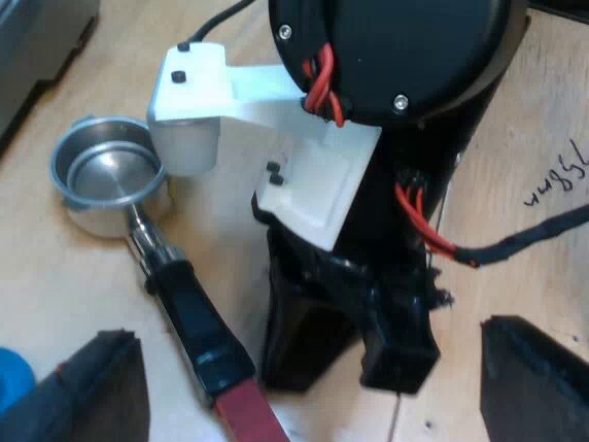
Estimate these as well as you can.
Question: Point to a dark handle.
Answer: column 195, row 323

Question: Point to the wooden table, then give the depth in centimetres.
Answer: column 35, row 276, 33 cm

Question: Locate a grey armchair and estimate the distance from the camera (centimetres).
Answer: I don't see a grey armchair.

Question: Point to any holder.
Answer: column 107, row 173

